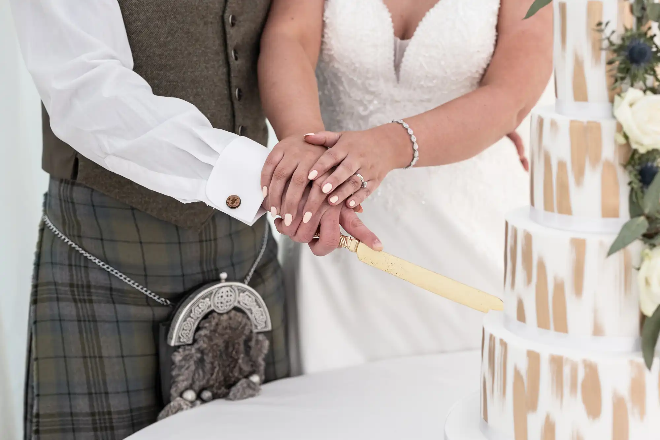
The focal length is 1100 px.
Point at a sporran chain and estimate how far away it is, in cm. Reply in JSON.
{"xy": [132, 281], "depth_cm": 157.0}
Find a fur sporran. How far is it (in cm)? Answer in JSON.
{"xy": [212, 346], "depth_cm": 159.3}
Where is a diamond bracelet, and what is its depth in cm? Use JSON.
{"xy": [413, 142], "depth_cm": 149.8}
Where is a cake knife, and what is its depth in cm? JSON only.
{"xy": [422, 277], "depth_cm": 129.5}
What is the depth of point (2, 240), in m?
2.057
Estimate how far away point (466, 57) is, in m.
1.668
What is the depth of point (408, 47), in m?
1.694
